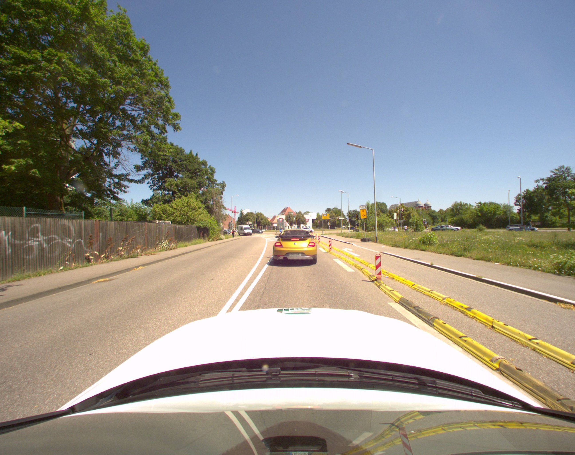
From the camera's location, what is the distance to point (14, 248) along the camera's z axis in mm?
7102

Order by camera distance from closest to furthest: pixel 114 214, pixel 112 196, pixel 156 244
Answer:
pixel 156 244 < pixel 112 196 < pixel 114 214

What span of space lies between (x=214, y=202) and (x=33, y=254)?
95.1ft

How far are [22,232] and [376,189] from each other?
20.7 m

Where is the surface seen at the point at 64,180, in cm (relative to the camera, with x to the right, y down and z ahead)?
(-1791, -353, 1700)

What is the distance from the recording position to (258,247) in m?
17.3

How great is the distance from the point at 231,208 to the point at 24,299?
4886cm

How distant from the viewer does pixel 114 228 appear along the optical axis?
37.9 ft

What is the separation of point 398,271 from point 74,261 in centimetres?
1306

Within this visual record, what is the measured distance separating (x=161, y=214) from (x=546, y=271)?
33.4 metres

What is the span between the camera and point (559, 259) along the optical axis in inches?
243

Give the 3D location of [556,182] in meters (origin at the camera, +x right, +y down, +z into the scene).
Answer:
(42.55, -6.89, 34.57)

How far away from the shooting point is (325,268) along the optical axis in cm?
781

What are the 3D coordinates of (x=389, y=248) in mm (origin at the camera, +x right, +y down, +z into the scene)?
(6840, 1500, 14957)

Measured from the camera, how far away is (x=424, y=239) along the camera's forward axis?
13.2m

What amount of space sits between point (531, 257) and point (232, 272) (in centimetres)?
1015

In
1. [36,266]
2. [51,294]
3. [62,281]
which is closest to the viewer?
[51,294]

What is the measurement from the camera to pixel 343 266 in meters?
8.23

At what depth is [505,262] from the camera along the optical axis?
768 cm

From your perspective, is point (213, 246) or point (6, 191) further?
point (213, 246)

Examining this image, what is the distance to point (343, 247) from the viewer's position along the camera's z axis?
16.3 m

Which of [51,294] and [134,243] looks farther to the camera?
[134,243]

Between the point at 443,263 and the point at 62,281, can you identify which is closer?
the point at 62,281
